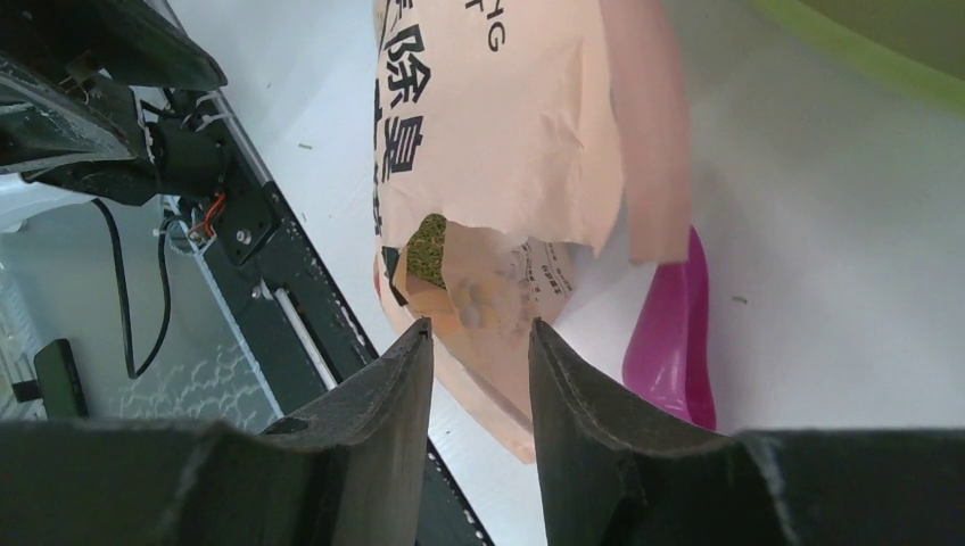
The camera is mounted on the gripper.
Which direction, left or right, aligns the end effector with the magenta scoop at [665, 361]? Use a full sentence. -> With the gripper as reference, the magenta scoop at [665, 361] sits to the right.
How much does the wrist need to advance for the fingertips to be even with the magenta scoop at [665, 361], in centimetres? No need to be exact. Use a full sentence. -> The remaining forward travel before the fingers are even with the magenta scoop at [665, 361] is 5 cm.
